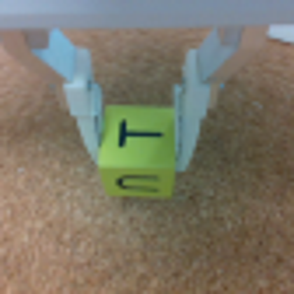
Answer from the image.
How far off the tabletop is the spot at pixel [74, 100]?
9.7 centimeters
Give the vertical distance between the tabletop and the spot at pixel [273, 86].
0.0 centimeters
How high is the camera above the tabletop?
20.7 centimeters
